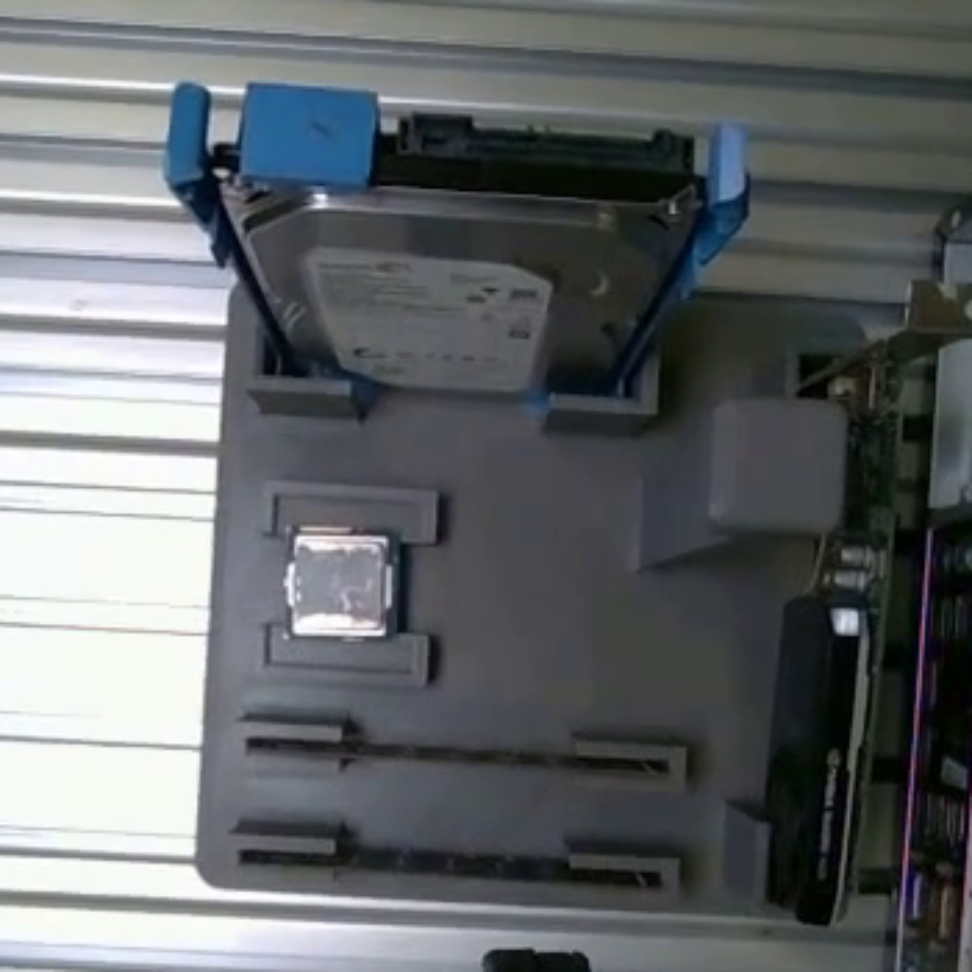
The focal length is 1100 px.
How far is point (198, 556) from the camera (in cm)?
37.2
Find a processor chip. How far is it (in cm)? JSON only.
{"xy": [342, 573], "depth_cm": 35.6}
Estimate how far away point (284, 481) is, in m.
0.358
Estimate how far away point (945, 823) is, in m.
0.342
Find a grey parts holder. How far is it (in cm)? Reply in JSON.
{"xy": [554, 731], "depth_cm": 36.9}
